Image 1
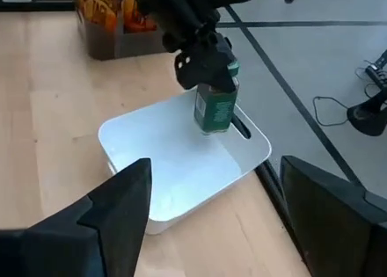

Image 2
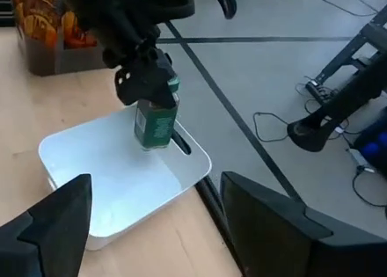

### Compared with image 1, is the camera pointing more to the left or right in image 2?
Right.

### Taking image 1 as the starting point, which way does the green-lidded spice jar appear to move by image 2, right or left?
Left.

